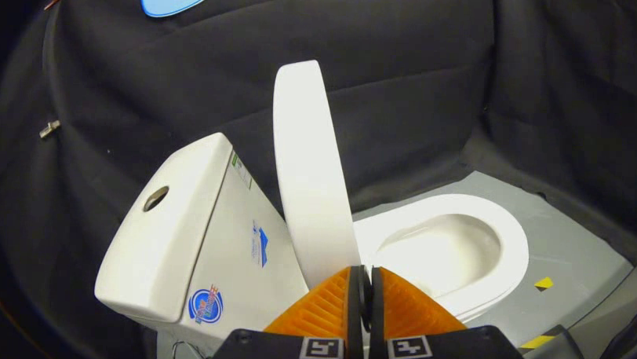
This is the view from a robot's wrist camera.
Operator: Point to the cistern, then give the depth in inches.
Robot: (171, 228), 8.2 inches
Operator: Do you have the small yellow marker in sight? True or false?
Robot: true
